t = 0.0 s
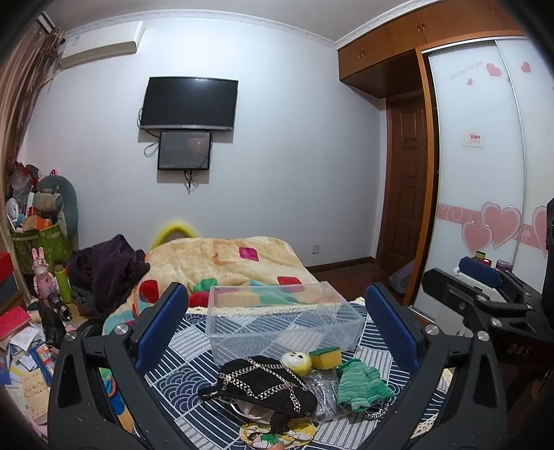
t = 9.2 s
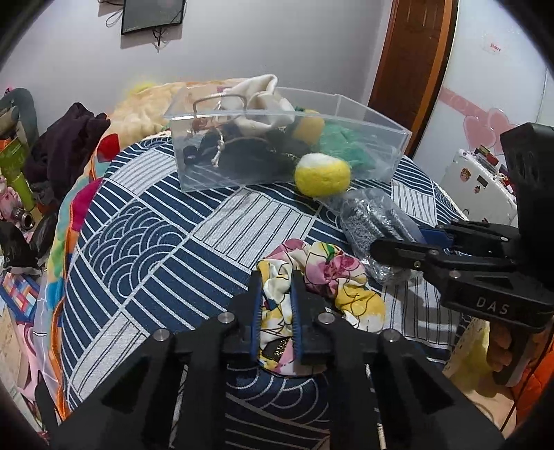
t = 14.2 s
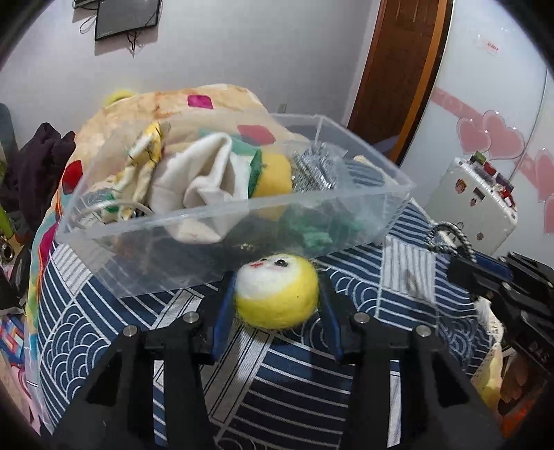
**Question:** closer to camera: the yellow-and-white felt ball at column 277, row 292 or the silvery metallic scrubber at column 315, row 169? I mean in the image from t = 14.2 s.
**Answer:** The yellow-and-white felt ball is in front.

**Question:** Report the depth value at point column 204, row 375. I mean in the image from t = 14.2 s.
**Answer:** It's about 10.1 centimeters away.

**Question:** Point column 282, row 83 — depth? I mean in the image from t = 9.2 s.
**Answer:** Around 148.5 centimeters.

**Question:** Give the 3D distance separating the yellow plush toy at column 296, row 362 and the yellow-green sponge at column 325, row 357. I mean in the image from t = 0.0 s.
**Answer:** roughly 4.4 centimeters

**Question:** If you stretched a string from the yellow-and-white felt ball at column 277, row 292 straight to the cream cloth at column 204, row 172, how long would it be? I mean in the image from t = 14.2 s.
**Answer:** Estimated: 7.8 centimeters.

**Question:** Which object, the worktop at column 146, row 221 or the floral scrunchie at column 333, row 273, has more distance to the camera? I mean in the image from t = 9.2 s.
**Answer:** The worktop, by depth.

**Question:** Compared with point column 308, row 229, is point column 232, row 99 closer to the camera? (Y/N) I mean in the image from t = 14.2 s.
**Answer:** N

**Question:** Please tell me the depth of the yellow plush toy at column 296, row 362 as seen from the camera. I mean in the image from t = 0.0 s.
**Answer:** 26.1 centimeters or so.

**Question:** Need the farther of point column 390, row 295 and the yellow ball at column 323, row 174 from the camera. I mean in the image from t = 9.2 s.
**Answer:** It's the yellow ball at column 323, row 174.

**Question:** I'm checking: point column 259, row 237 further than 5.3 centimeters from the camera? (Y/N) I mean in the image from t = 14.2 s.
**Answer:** Y

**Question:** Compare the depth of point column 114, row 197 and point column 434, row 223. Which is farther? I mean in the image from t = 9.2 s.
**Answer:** It would be point column 434, row 223.

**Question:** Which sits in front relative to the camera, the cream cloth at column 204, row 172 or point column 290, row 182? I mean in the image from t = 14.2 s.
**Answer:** The cream cloth at column 204, row 172 is nearer the lens.

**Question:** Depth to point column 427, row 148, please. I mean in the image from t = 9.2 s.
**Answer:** Depth: 104.2 centimeters.

